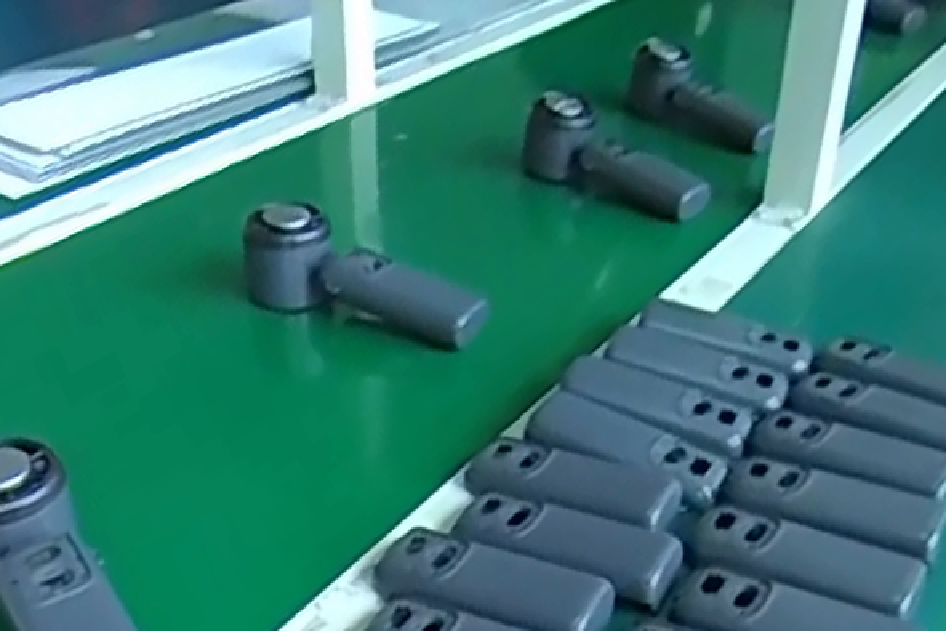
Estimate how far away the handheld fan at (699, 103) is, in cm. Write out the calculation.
Edge pixels: (630, 73), (772, 125)
True span ≈ 13.2 cm
Apparent span = √((772 - 630)² + (125 - 73)²) = 151 px
Focal length ≈ 1170 px
Distance from the camera = focal length · true span / apparent span = 1170 · 13.2 / 151 = 102.3 cm
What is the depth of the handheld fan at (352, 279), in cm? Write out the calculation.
Edge pixels: (242, 245), (487, 302)
True span ≈ 15.9 cm
Apparent span = √((487 - 242)² + (302 - 245)²) = 252 px
Distance from the camera = focal length · true span / apparent span = 1170 · 15.9 / 252 = 73.8 cm
